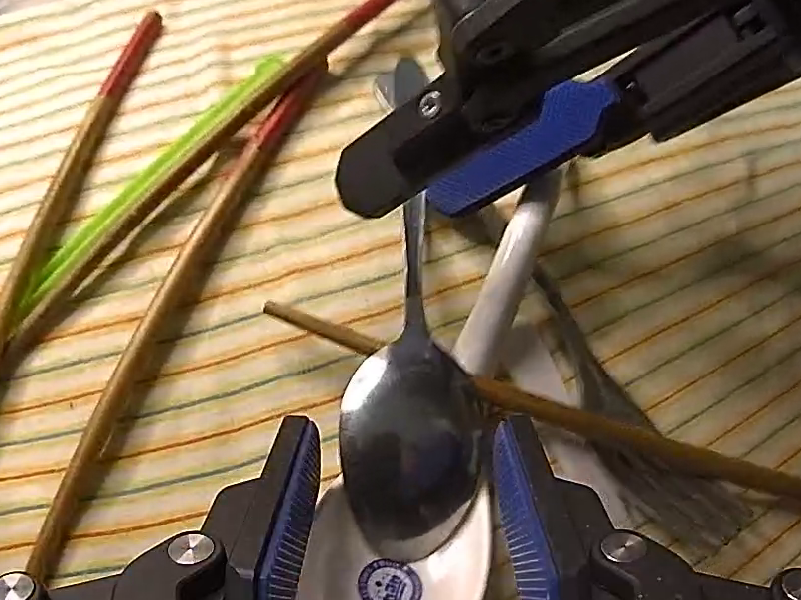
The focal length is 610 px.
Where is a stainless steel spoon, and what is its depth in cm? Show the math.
Pixel: (415, 450)
Opposite edges: (348, 384), (465, 373)
Apparent span = sqrt((465 - 348)^2 + (384 - 373)^2) = 118 px
True span ≈ 2.6 cm
Distance from the camera = focal length * true span / apparent span = 610 * 2.6 / 118 = 13.4 cm
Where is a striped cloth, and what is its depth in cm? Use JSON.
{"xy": [774, 325], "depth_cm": 17.4}
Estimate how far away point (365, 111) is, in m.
0.195
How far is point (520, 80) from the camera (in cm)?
10.3
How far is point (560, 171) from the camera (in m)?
0.166
